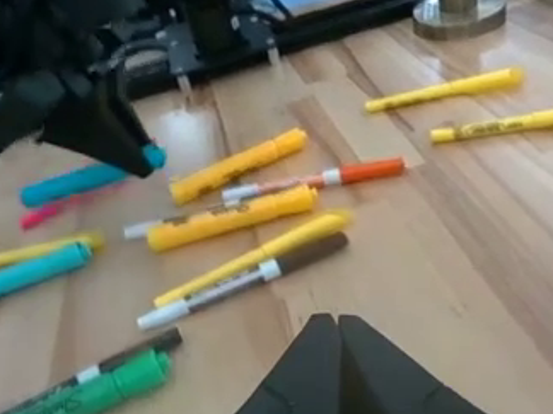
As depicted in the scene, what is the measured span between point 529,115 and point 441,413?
415 millimetres

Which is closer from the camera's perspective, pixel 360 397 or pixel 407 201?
pixel 360 397

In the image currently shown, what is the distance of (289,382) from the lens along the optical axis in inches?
2.91

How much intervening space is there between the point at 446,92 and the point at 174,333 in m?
0.316

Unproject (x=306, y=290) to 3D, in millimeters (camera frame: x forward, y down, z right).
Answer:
(326, 50, 18)

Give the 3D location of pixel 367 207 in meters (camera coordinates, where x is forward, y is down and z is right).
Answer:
(0.381, 0.000, 0.063)

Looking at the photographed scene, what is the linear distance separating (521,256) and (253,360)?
0.161 m

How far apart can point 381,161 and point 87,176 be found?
231 millimetres

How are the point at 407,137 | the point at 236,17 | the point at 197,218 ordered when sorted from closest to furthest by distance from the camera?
the point at 197,218, the point at 407,137, the point at 236,17

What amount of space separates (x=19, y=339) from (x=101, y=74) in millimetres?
185

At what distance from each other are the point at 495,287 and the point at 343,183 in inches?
5.79

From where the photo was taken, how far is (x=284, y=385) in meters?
0.073

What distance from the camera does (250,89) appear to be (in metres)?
0.602

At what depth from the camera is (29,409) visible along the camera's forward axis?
27.7 cm

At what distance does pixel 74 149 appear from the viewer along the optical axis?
0.389 m

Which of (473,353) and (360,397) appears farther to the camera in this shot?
(473,353)

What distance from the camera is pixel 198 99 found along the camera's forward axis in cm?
61.3

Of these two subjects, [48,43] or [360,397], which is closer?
[360,397]

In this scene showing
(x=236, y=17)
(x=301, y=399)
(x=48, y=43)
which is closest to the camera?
(x=301, y=399)

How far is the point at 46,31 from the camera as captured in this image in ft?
1.146

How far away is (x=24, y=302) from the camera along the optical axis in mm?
381

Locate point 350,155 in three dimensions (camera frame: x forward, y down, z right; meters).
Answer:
(0.440, -0.040, 0.059)

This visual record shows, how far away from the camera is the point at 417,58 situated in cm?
56.7
